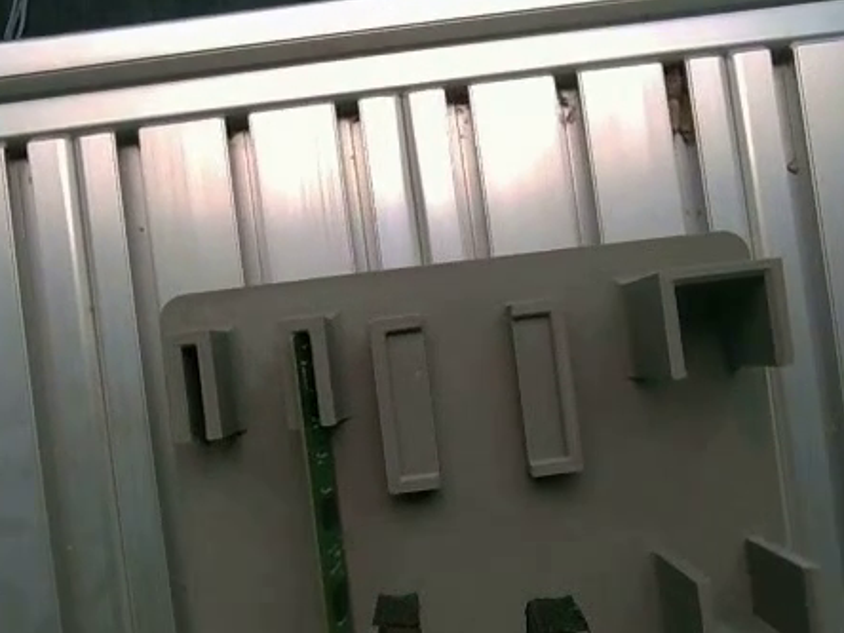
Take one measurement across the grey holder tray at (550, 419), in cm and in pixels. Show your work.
Actual size ≈ 21.0 cm
Edge pixels: (179, 558), (779, 489)
Apparent size = sqrt((779 - 179)^2 + (558 - 489)^2) = 604 px
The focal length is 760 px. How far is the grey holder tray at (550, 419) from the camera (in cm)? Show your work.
Distance = focal length * actual size / apparent size = 760 * 21.0 / 604 = 26.4 cm
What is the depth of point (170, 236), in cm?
26.8
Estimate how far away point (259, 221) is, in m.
0.27
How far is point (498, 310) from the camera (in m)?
0.26
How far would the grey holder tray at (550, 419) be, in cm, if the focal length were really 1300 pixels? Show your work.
Distance = focal length * actual size / apparent size = 1300 * 21.0 / 604 = 45.2 cm
